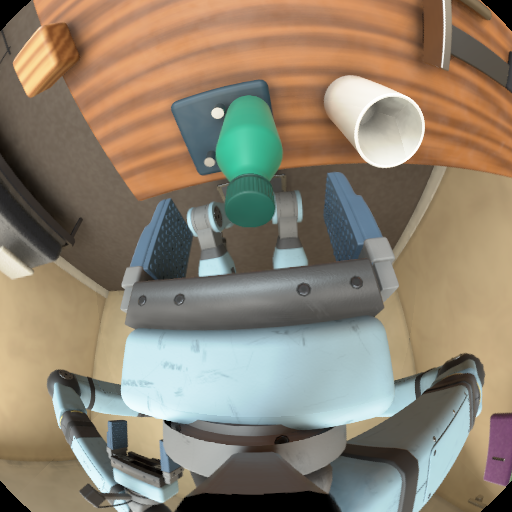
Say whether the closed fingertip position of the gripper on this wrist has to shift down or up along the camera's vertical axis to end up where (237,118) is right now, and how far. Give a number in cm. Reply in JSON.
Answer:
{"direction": "up", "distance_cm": 9.1}

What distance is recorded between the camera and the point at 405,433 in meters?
0.067

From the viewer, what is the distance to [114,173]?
105.4cm

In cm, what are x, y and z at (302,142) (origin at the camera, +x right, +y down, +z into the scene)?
(7.6, -18.5, 29.4)

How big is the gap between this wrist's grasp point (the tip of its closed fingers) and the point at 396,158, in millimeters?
210

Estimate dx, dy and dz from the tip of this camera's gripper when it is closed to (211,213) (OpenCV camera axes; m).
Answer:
(-0.171, -0.134, 0.650)

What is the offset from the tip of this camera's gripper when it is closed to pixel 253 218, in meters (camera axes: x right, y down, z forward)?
(0.002, 0.008, 0.003)

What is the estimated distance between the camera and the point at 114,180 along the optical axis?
1100 millimetres

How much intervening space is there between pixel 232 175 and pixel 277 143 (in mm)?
50

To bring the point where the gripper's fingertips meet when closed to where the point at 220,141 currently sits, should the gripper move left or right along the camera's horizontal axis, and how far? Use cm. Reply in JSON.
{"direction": "left", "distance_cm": 2.6}

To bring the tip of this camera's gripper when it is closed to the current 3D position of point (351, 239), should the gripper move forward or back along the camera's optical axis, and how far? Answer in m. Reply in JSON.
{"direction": "back", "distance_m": 0.044}

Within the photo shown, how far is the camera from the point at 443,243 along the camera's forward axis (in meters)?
1.095

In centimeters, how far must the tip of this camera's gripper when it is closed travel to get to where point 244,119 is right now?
8.8

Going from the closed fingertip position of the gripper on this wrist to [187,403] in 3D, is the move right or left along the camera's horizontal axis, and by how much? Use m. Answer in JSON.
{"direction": "left", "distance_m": 0.017}

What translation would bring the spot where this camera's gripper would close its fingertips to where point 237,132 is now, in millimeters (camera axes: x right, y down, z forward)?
(-11, -64, 13)

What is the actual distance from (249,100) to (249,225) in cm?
16.9

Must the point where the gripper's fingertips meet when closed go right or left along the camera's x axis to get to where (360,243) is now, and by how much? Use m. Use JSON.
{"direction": "right", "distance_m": 0.046}

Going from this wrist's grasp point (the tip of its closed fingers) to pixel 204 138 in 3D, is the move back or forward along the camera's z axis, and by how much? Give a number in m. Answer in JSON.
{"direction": "forward", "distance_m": 0.136}

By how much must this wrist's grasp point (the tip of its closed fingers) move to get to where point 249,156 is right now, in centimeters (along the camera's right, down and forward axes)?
(-0.1, -3.9, 0.7)

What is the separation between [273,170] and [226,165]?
0.036 meters
